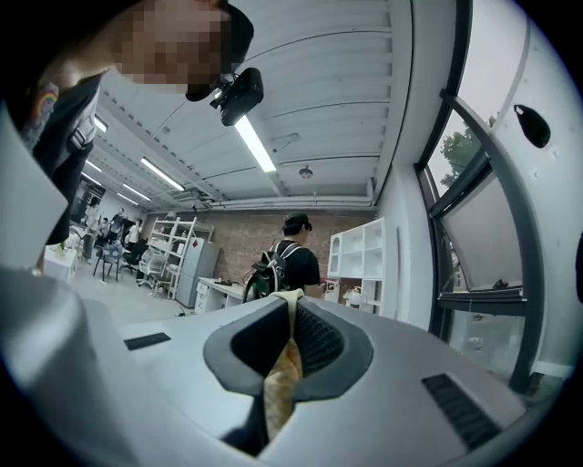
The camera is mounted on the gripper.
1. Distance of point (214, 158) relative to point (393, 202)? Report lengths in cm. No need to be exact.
Approx. 316 centimeters
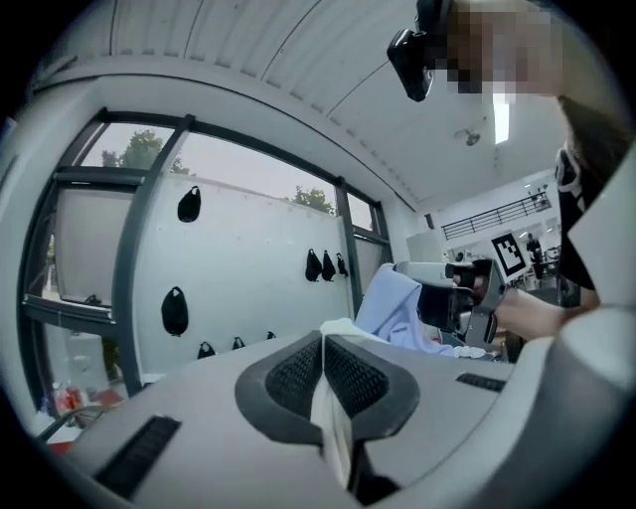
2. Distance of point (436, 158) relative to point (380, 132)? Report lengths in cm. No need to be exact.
Approx. 109 centimeters
